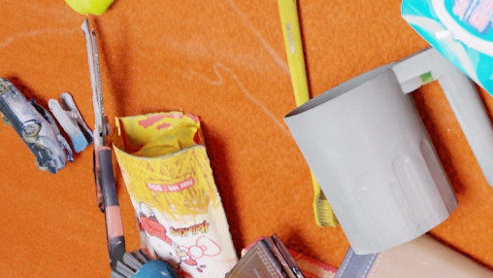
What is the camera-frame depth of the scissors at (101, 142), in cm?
77.4
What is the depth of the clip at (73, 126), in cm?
84.3
